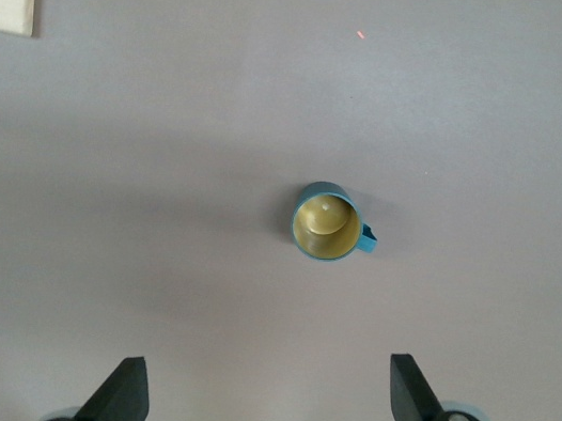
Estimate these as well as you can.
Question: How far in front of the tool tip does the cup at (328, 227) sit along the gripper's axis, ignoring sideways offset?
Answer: around 39.1cm

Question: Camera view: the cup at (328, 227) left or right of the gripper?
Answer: right

